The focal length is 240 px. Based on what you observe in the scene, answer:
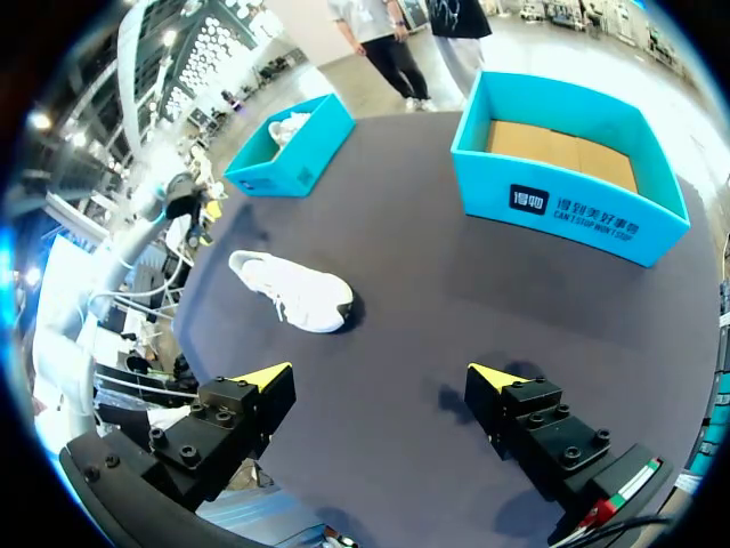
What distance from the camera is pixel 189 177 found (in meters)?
0.433

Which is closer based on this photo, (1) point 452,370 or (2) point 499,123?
(1) point 452,370

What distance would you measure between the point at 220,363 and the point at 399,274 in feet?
1.773

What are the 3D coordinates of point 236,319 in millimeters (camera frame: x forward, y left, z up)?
(543, 379, -100)

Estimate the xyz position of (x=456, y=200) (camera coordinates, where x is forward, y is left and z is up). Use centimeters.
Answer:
(40.1, -13.6, 14.5)

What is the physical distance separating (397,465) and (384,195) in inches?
19.35

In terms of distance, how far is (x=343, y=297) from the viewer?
0.364 metres

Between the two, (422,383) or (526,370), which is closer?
(526,370)

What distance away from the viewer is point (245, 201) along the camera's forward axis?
75.6cm

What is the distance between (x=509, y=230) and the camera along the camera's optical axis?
343 millimetres

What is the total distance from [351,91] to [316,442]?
359.8cm

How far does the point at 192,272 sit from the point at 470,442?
3.653 feet

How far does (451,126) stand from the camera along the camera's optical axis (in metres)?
0.476

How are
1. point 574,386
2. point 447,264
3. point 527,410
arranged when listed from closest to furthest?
point 527,410 < point 574,386 < point 447,264

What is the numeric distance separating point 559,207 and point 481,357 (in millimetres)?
236

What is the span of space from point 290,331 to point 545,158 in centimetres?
62.1

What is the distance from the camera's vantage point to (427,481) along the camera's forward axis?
258 millimetres

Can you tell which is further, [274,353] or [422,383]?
[274,353]

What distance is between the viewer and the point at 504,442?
6.6 cm

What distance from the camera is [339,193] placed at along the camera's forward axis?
534 millimetres

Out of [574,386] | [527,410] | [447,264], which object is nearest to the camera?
[527,410]

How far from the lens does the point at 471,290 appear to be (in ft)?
1.111

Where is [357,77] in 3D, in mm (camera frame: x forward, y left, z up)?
(2724, 367, 3167)
